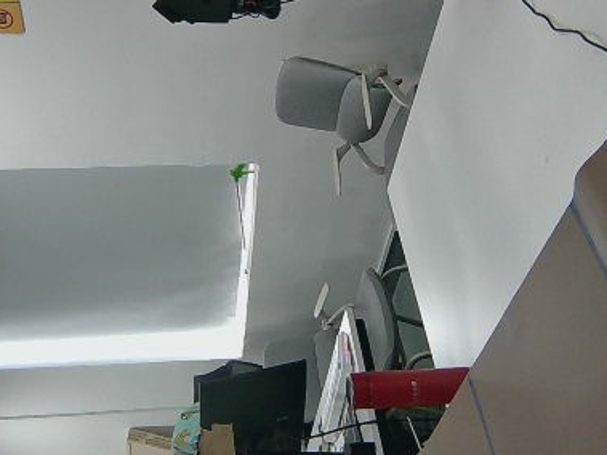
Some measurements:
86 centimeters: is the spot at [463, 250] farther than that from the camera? Yes.
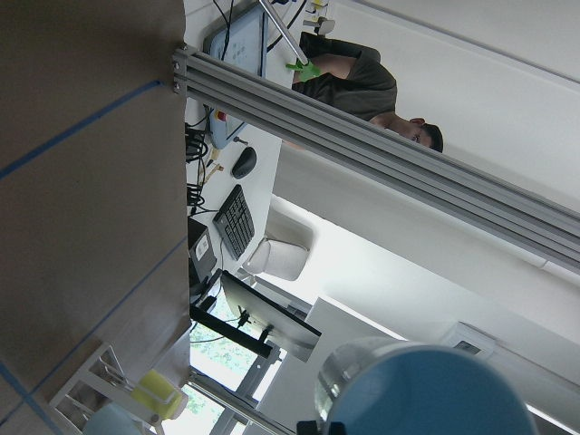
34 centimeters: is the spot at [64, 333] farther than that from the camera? Yes.
